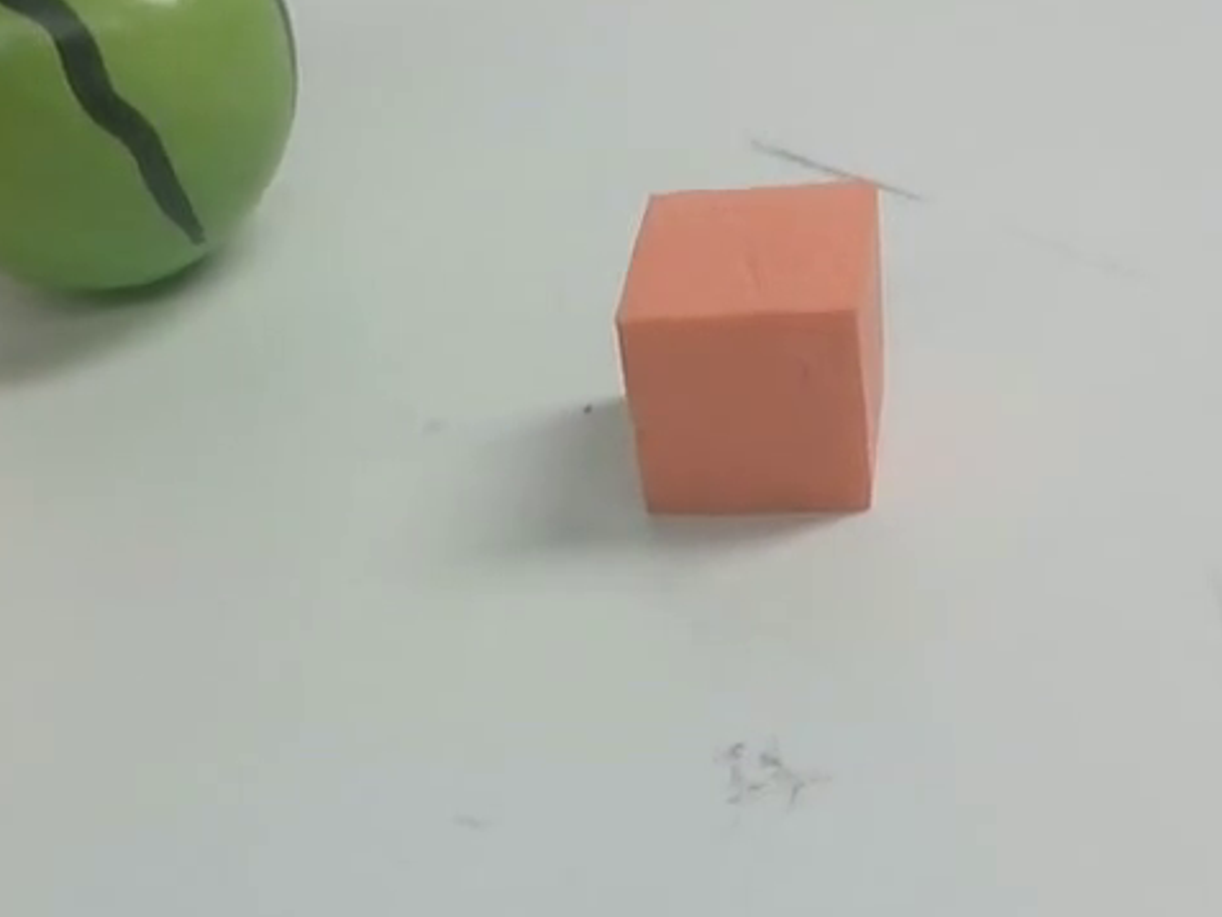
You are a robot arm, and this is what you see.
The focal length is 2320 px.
The arm must reach the orange cube at (x=751, y=298), starting from the striped watermelon ball at (x=80, y=60); which direction across the image is that, left or right?
A. right
B. left
A

If the striped watermelon ball at (x=80, y=60) were slid sideways to the farther side edge of the photo, which edge would it reach, right or left?
A. left
B. right
B

